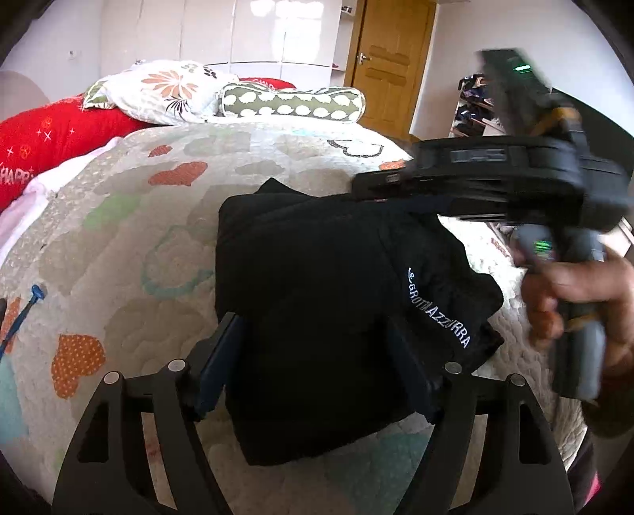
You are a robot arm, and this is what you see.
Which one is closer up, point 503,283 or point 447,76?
Point 503,283

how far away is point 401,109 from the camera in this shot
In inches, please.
96 inches

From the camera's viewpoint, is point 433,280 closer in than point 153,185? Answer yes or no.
Yes

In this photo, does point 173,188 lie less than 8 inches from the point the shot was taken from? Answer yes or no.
No

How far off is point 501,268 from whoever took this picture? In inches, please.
9 inches

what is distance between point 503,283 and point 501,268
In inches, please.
1 inch

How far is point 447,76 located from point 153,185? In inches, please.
118 inches

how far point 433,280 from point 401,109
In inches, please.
122 inches

